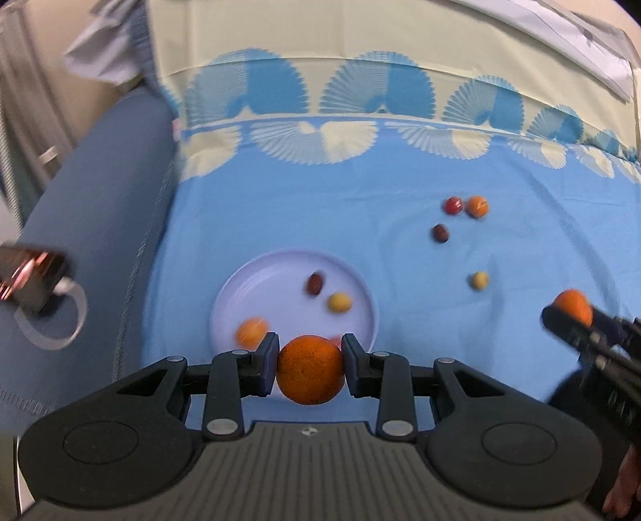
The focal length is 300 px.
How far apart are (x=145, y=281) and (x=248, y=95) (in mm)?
421

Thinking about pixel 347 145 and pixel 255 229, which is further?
pixel 347 145

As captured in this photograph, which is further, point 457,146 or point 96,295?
point 457,146

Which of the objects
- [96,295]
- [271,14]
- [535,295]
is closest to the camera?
[96,295]

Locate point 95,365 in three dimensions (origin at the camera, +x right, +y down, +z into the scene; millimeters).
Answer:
(-232, 105, 245)

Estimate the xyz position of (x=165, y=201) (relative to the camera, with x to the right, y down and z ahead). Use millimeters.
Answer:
(-264, -118, 483)

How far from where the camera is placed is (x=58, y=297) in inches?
8.76

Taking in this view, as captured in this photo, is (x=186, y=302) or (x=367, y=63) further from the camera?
(x=367, y=63)

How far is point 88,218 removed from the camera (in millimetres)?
297

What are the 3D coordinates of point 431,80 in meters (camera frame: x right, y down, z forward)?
(0.271, -0.425, 0.542)

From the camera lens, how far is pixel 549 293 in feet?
1.20

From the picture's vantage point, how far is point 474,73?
1.709ft

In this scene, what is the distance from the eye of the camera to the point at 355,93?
1.851ft

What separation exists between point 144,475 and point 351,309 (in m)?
0.34

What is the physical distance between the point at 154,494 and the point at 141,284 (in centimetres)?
40.2

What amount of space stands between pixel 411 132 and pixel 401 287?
396 mm

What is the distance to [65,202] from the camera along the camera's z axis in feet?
0.96

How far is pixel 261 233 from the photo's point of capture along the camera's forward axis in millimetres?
452

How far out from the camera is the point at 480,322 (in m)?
0.35

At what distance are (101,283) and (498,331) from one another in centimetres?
50.5

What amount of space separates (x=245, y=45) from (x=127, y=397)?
628mm

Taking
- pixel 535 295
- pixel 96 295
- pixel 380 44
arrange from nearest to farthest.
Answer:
pixel 96 295
pixel 535 295
pixel 380 44

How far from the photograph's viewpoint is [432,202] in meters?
0.48
